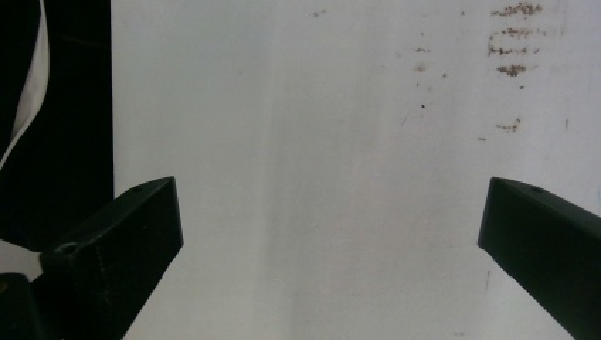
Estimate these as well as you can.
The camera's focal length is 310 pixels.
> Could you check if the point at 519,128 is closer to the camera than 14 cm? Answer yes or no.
No.
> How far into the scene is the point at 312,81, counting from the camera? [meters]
0.184 m.
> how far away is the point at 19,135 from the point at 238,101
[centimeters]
21.5 cm.
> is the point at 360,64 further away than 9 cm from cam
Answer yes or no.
Yes.
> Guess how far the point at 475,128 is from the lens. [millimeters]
185 mm.
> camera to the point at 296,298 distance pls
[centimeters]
19.8 cm.
